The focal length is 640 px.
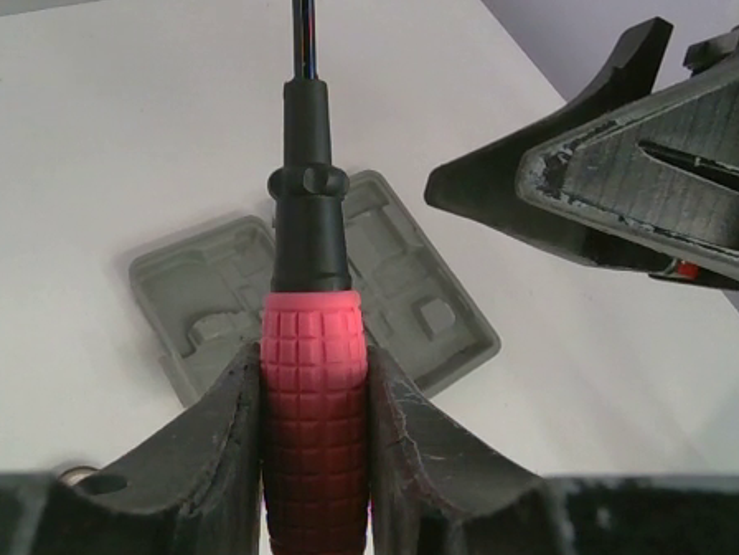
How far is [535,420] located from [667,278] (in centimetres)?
34.9

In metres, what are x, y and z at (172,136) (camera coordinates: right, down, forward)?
(-0.175, -0.125, 0.559)

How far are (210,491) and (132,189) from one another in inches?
19.34

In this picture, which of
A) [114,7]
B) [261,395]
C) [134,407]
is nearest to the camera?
[261,395]

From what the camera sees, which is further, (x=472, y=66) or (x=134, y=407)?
(x=472, y=66)

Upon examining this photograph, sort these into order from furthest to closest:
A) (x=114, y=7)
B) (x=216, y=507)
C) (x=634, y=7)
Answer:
(x=634, y=7), (x=114, y=7), (x=216, y=507)

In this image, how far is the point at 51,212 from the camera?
0.48 m

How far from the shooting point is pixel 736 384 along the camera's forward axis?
0.68m

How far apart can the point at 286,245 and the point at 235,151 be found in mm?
478

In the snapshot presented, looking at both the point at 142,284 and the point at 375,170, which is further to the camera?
the point at 375,170

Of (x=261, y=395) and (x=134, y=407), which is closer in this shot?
(x=261, y=395)

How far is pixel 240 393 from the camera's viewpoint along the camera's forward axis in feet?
0.36

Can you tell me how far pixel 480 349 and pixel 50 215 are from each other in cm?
36.5

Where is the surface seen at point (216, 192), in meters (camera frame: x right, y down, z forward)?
(-0.132, -0.073, 0.549)

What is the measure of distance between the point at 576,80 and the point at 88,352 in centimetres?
67.8

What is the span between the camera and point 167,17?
623mm

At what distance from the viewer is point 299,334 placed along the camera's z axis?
0.12 meters

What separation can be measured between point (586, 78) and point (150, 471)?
33.44 inches

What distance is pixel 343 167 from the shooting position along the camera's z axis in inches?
24.27

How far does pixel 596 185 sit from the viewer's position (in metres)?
0.17

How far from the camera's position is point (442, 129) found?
0.69m

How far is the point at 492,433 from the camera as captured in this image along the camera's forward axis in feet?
1.77

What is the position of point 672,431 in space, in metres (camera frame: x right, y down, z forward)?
(0.282, 0.144, 0.615)
